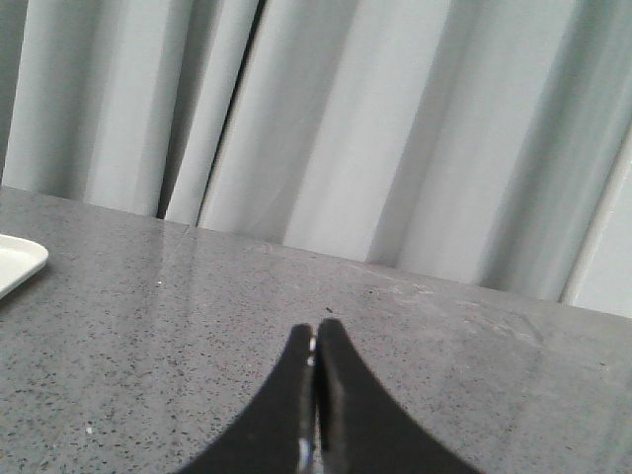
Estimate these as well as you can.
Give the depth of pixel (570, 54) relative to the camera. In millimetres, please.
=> Its depth is about 663 mm.
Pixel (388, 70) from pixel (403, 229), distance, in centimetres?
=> Best guess: 22.8 cm.
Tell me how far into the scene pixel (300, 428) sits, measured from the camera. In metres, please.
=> 0.071 m from the camera.
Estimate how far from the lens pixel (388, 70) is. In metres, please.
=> It's 0.634 m away.
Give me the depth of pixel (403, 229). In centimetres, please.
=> Somewhere near 72.2 cm.
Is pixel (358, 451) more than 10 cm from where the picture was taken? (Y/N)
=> N
